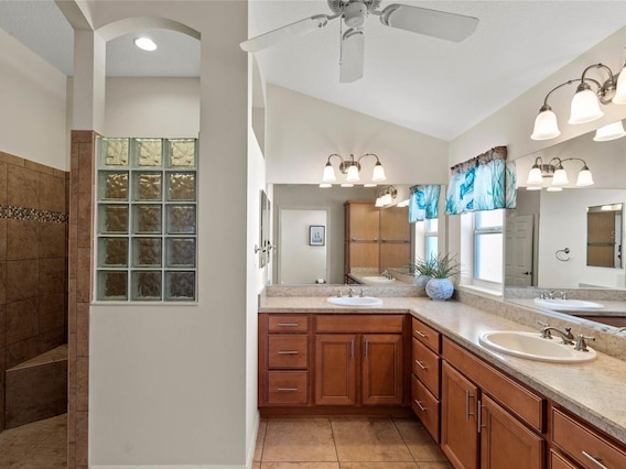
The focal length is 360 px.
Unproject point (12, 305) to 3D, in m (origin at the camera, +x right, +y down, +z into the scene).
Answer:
(-2.28, 0.54, 2.61)

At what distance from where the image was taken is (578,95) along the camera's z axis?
1824 mm

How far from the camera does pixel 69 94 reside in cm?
312

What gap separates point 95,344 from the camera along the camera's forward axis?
2.01 metres

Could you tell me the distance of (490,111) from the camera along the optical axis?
2.81 m

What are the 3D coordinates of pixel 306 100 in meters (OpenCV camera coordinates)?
(-0.06, -1.28, 3.40)

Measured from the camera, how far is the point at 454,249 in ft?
11.0

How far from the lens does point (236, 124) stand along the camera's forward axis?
207 centimetres

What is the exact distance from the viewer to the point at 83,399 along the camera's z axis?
1994 mm

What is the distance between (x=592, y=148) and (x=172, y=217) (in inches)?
91.7

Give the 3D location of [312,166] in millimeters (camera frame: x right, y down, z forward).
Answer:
(-9, -648, 3413)

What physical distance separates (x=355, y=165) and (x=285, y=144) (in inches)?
27.1

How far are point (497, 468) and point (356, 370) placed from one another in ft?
4.08

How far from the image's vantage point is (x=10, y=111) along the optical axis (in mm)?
2559

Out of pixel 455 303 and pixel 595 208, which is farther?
pixel 455 303

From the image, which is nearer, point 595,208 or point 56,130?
point 595,208

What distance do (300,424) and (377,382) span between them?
0.68 m

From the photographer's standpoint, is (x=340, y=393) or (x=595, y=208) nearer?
(x=595, y=208)

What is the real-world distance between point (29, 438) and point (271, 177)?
2.70m

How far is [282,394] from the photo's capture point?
2.76 meters

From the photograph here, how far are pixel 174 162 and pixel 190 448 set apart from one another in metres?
1.67

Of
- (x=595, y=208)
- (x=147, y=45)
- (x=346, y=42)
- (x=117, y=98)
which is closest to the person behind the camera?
(x=346, y=42)

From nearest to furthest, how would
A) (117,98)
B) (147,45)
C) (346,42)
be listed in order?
(346,42), (147,45), (117,98)
